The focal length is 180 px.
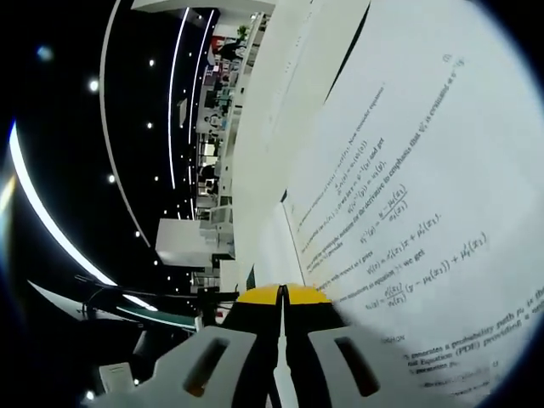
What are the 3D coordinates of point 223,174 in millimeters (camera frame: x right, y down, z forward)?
(-845, -506, 2626)

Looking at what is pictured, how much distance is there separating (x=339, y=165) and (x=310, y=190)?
30mm

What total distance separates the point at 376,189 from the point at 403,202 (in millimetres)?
13

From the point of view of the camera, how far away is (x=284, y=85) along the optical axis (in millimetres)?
200

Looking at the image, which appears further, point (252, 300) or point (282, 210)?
point (282, 210)

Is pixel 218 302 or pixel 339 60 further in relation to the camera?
pixel 218 302

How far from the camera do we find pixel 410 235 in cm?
4.4

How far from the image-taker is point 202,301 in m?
0.46

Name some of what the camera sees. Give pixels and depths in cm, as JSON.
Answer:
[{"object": "white printed page", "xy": [408, 212], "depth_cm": 4.5}]

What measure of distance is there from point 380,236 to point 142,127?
4.47 m

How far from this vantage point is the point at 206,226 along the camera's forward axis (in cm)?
347.1

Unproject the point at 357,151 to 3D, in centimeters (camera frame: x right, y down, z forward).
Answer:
(3.3, -2.4, 6.8)

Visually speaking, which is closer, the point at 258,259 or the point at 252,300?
the point at 252,300

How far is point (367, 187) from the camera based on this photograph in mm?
63

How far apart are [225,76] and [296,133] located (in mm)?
4690

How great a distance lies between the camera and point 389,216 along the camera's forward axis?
53 millimetres

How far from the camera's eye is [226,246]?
13.187 feet

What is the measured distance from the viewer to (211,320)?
422 millimetres
